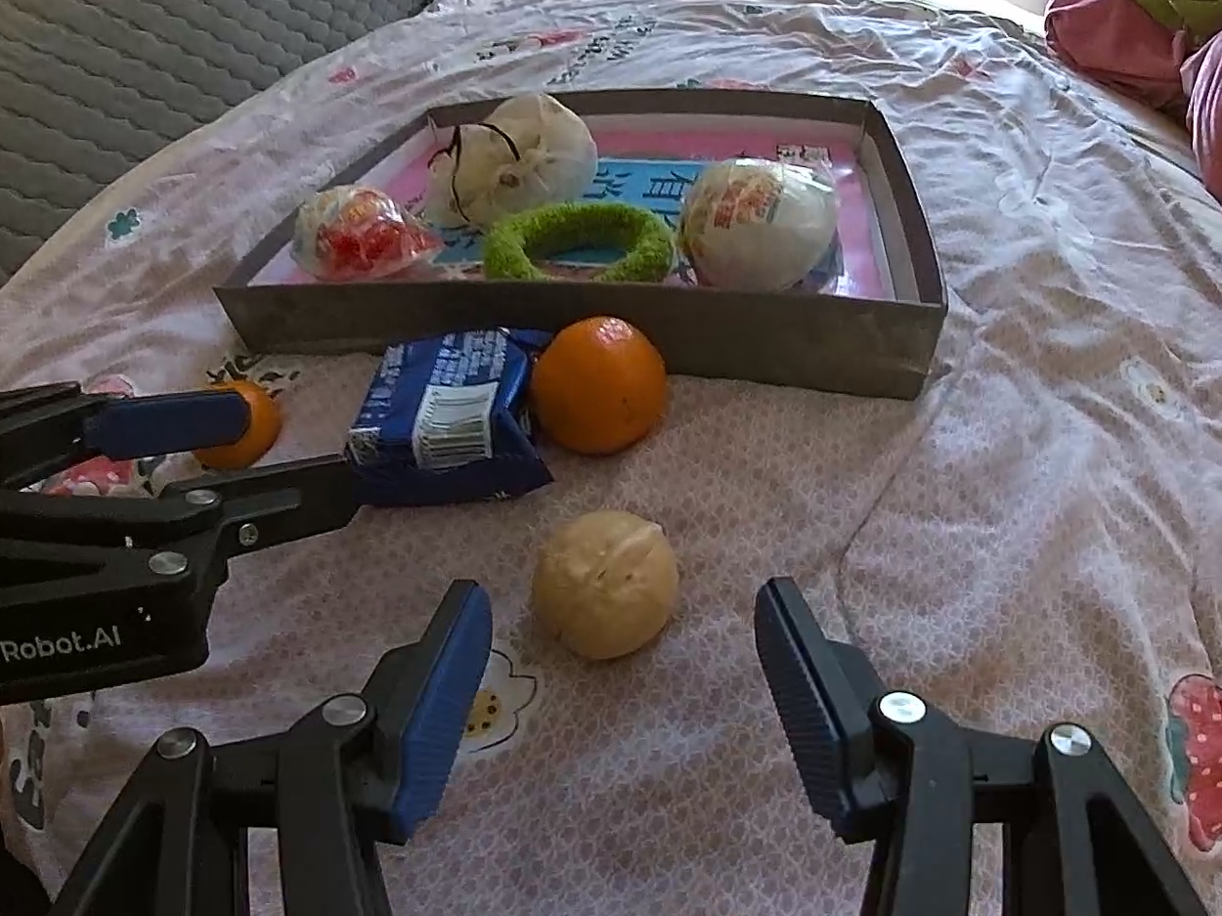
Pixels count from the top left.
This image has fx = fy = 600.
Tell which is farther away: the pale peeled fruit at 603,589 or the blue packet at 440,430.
the blue packet
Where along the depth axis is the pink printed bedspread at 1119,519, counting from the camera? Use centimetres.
about 14.0 centimetres
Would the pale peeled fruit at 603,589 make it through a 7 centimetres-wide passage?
yes
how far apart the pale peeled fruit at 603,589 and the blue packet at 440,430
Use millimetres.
about 66 millimetres
